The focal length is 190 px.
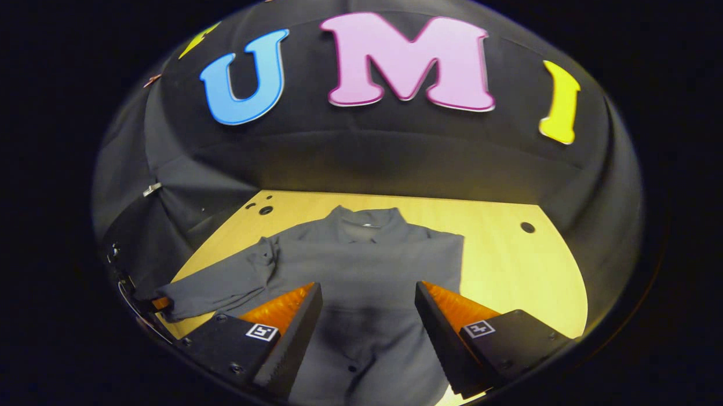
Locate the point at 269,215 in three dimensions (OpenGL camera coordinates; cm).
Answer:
(-30.8, -4.6, -56.5)

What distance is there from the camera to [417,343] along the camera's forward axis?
7.93 inches

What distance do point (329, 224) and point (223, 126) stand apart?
0.49 meters

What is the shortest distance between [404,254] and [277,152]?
47.1cm

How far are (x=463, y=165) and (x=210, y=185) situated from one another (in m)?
0.94

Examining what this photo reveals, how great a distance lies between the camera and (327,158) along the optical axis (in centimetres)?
49.5

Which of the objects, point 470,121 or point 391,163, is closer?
point 470,121

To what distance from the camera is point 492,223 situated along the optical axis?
0.43 m

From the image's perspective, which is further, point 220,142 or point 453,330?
point 220,142

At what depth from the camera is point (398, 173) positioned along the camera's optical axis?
1.641ft

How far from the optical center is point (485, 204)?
0.50 metres

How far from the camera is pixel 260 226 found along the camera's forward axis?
517mm

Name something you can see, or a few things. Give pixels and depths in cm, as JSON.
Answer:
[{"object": "wooden table", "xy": [512, 266], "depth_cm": 29.5}, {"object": "grey shirt", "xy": [362, 272], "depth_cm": 34.2}]

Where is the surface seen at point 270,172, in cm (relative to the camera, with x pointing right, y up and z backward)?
(-31.7, 12.1, -58.6)

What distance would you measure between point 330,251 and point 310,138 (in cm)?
32.1

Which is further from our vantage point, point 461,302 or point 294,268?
point 294,268

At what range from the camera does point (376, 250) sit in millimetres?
387

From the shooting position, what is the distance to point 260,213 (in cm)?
58.3
